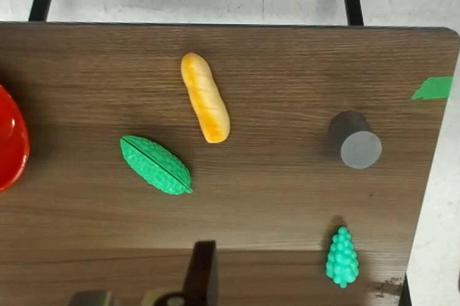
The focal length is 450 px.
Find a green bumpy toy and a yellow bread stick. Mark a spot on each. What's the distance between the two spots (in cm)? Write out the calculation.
Green bumpy toy: at (156, 164), depth ≈ 49.3 cm
Yellow bread stick: at (206, 98), depth ≈ 47.9 cm
Offset in the image plane ≈ 8.9 cm
Depth offset = 49.3 - 47.9 = 1.4 cm
Distance = sqrt(offset in the image plane^2 + depth offset^2) = sqrt(8.9^2 + 1.4^2) = 9.0 cm
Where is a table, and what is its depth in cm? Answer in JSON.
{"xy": [266, 213], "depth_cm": 57.8}
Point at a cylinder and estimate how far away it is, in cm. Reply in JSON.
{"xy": [360, 149], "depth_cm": 47.8}
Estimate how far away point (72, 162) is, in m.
0.530
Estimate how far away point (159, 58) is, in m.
0.479
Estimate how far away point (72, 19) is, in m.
1.056
